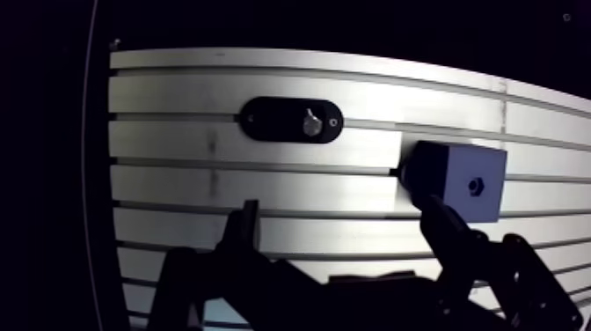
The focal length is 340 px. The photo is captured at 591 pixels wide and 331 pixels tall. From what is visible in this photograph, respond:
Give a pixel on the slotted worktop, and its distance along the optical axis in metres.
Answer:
[176, 187], 0.355 metres

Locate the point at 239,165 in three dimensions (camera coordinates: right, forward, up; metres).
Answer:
(-0.046, 0.358, 0.004)

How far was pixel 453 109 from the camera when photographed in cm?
34.7

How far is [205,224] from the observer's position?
362mm

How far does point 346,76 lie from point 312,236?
6.99 inches

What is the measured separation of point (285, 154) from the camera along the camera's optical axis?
1.153 feet

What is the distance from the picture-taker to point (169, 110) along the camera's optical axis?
0.342 meters

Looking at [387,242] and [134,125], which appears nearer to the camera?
[134,125]

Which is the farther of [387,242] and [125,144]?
[387,242]

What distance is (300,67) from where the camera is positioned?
0.338 metres

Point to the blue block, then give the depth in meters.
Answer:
(457, 172), 0.286 meters

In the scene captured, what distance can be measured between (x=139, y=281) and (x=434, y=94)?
1.358ft

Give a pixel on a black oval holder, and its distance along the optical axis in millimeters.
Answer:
[273, 119], 333 millimeters

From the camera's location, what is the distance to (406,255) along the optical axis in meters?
0.378

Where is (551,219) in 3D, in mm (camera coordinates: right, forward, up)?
(393, 373, -74)

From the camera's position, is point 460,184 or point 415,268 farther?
point 415,268

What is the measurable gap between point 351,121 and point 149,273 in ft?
0.958

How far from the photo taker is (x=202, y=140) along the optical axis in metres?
0.347

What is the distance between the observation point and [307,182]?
357 mm

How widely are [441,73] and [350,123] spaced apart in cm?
12.4
